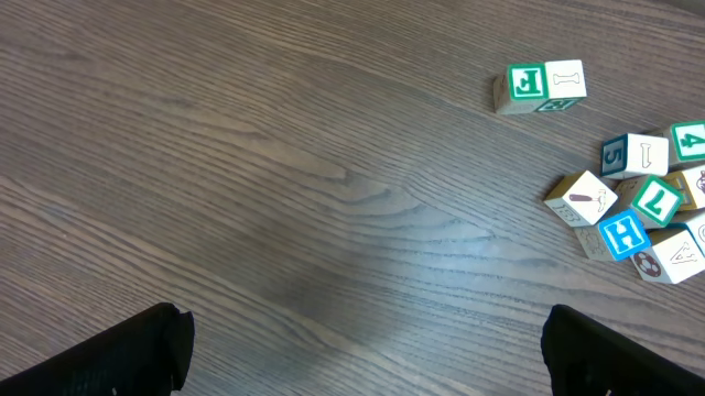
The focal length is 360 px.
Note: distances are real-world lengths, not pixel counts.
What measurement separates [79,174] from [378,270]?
0.266 m

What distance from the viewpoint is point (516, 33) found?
315 millimetres

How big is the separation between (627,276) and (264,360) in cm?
29.8

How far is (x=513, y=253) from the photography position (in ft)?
0.950

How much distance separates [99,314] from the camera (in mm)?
288

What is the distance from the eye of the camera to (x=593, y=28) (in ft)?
1.032

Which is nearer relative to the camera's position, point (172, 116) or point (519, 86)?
point (519, 86)

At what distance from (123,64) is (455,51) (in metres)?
0.294

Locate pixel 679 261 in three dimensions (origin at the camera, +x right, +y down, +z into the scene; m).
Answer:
(0.237, 0.045, 0.258)

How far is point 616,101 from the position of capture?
0.305 metres

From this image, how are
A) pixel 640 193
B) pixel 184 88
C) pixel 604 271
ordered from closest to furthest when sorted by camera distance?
1. pixel 640 193
2. pixel 604 271
3. pixel 184 88

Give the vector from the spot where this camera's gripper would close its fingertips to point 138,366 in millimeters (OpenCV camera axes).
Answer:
(-46, 3, -17)

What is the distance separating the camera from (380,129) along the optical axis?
304 mm

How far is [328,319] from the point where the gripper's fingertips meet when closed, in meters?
0.200

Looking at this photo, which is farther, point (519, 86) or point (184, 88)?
point (184, 88)

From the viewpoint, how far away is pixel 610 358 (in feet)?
0.229

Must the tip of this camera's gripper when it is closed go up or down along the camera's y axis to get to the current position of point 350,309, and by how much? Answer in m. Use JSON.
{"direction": "down", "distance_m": 0.054}

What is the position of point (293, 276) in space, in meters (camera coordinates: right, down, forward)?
(-0.049, 0.062, 0.289)

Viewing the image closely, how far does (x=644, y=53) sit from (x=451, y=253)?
9.76 inches

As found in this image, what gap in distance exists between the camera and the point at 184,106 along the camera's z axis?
1.014ft

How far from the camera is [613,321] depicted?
0.282 m

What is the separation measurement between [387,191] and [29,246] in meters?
0.303

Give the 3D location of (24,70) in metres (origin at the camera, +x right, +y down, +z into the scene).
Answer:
(-0.293, -0.115, 0.316)

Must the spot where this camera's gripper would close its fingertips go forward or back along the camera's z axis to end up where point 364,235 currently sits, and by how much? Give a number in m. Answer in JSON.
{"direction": "forward", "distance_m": 0.197}

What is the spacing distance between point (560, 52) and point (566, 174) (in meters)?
0.110

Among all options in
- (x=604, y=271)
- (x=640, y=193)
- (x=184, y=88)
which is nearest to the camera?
(x=640, y=193)

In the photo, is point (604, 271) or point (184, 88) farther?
point (184, 88)
